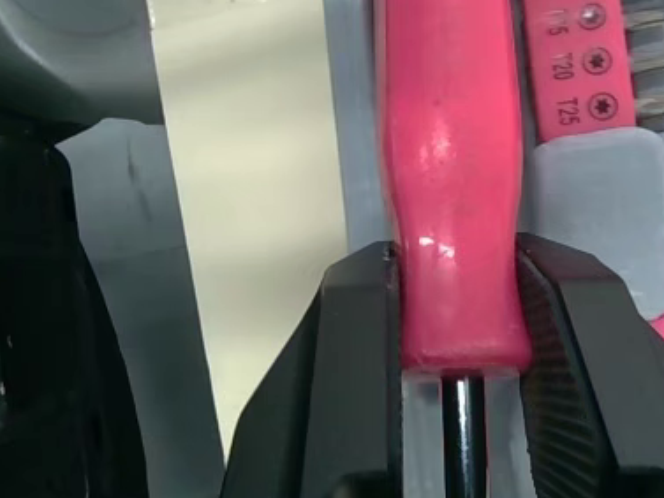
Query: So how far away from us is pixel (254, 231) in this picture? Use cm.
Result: About 14.9 centimetres.
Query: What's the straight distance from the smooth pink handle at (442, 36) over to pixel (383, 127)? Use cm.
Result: About 1.6 centimetres.
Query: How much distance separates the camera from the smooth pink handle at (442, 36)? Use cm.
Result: About 9.7 centimetres.
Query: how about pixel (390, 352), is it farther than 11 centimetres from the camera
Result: No.
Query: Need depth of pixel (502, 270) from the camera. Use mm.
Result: About 91 millimetres.
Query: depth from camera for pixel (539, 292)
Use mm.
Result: About 81 millimetres.
